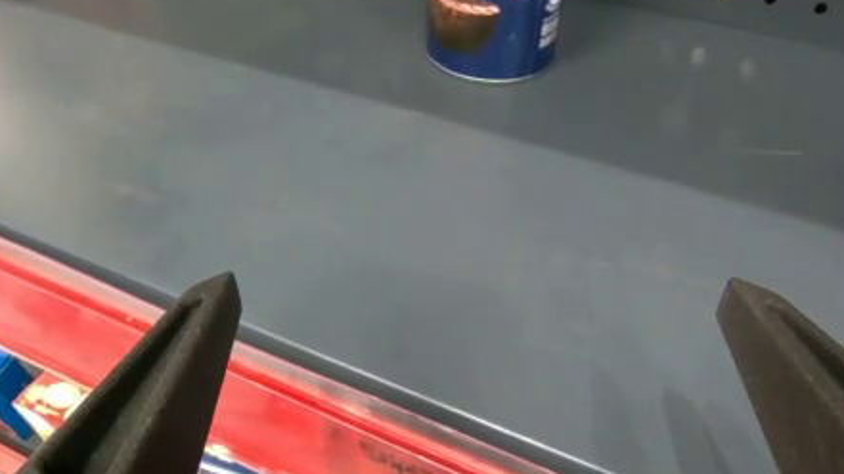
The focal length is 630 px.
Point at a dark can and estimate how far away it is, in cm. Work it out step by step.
Pixel: (494, 8)
Endpoints: (429, 26), (557, 26)
Size in pixels = 557 − 429 = 128 px
Actual size ≈ 8.9 cm
Distance = focal length × actual size / size in pixels = 630 × 8.9 / 128 = 43.8 cm
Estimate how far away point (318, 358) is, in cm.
28.1
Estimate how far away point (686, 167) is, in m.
0.370
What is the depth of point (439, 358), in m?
0.279
